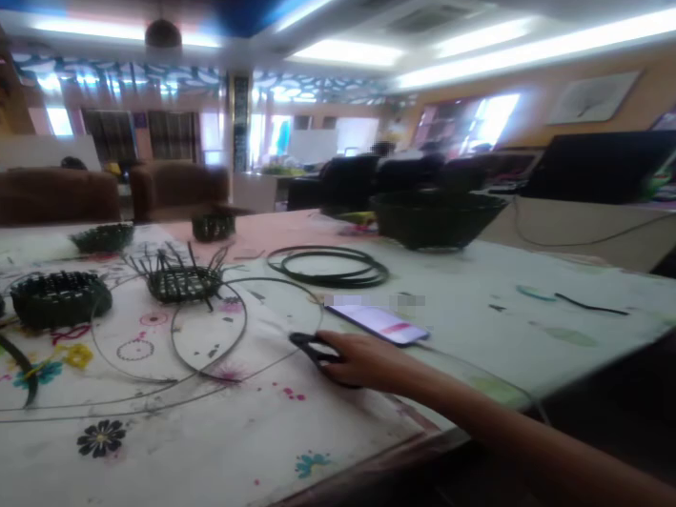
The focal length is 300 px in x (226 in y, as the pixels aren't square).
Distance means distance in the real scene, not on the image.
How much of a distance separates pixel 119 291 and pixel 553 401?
717 mm

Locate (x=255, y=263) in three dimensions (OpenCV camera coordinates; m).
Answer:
(-0.208, 0.034, 0.790)

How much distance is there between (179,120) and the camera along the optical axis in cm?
482.7

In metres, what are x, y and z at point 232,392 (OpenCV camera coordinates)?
(-0.120, 0.232, 0.338)

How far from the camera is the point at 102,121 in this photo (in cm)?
399.4

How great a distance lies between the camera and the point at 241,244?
37.09 inches

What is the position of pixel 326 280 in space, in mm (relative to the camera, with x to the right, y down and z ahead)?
(-24, 86, 751)

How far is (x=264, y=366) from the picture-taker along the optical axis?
396 millimetres

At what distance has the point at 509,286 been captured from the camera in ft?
2.833

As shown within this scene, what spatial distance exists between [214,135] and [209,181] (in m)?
4.199

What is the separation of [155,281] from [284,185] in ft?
11.399

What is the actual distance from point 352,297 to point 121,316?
473mm

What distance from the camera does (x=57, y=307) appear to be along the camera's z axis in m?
0.376

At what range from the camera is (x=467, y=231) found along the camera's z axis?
1055mm

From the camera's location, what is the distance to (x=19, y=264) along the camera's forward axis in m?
0.592

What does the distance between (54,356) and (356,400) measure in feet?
1.410

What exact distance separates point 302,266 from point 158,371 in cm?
52.4

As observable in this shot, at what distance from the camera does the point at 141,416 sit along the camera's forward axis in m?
0.269
